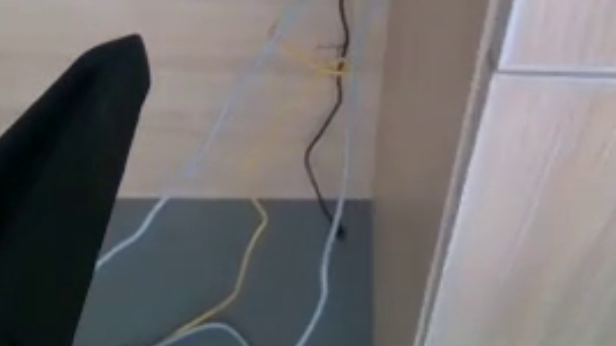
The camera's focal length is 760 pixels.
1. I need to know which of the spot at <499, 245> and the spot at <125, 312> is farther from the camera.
The spot at <125, 312> is more distant.
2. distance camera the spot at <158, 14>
Maybe 0.995 m.
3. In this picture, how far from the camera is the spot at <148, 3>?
Maybe 0.982 m.
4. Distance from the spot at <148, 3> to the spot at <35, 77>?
About 0.219 m.
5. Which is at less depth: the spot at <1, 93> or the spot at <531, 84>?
Pretty sure it's the spot at <531, 84>.
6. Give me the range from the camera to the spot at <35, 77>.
Around 1.096 m.
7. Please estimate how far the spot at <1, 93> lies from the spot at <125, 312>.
It comes to 0.360 m.
